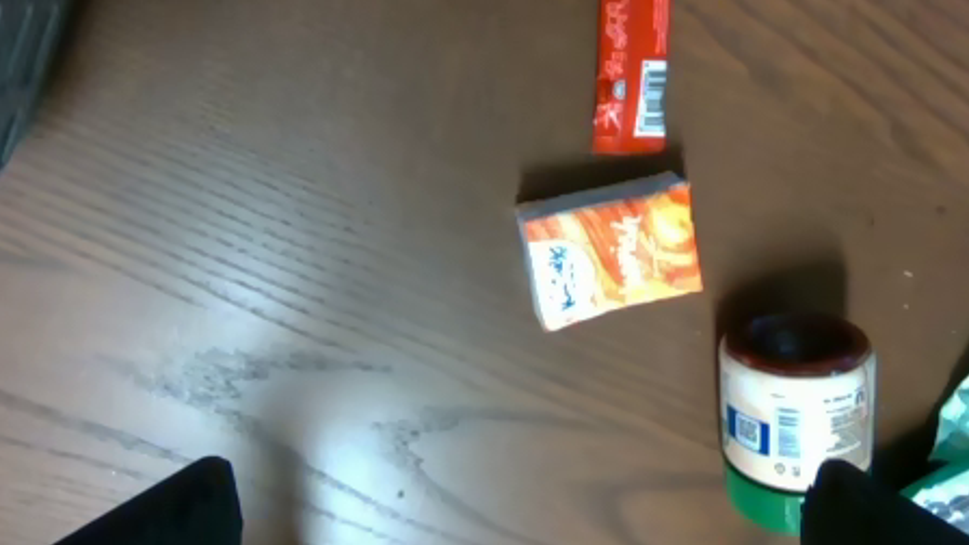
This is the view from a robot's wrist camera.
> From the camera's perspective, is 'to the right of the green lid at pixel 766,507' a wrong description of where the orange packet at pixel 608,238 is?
yes
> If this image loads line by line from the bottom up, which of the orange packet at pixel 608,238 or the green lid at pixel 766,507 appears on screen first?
the green lid
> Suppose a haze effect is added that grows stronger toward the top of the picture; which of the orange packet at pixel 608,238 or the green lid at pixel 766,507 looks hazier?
the orange packet
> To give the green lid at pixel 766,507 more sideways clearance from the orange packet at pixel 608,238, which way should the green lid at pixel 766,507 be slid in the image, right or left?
right
